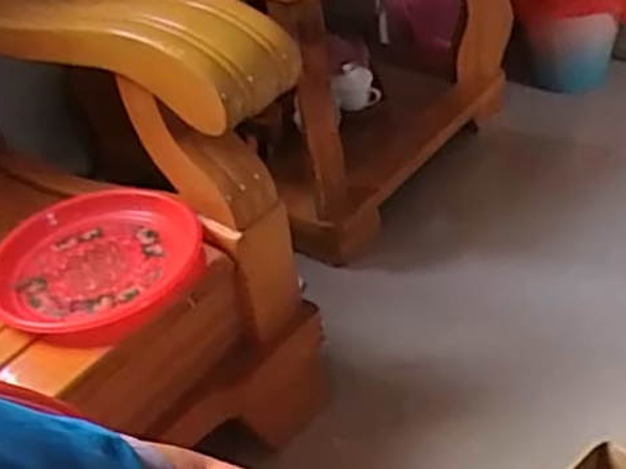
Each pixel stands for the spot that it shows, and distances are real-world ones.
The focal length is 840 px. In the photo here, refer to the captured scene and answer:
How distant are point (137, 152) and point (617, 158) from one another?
3.004 feet

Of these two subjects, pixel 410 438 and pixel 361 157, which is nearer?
pixel 410 438

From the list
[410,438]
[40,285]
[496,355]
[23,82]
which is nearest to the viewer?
[40,285]

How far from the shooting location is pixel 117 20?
83.7 cm

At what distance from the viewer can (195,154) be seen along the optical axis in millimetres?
902

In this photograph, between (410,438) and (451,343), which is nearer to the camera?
(410,438)

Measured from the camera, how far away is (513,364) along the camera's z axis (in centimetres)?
126.5

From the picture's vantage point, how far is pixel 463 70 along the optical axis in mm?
1484

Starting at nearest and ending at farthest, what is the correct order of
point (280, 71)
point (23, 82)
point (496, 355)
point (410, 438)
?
point (280, 71), point (410, 438), point (496, 355), point (23, 82)

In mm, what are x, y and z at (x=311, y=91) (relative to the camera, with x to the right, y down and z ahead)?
(-2, -195, 1147)

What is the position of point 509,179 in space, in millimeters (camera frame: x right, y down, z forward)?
(393, -110, 1696)

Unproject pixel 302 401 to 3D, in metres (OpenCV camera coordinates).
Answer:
(-0.013, 0.208, 1.052)

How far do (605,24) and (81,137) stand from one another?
0.990 meters

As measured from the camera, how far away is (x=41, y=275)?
914mm

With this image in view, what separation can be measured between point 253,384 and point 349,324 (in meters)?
0.374

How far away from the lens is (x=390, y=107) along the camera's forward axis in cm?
151.6

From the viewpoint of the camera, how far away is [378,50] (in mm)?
1609

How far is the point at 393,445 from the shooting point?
3.595ft

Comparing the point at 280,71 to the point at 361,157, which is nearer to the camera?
the point at 280,71

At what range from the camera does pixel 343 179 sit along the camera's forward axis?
1.237 metres

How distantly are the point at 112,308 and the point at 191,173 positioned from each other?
178 mm

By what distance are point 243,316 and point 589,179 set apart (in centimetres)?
97.1

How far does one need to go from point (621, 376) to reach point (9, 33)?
924 mm
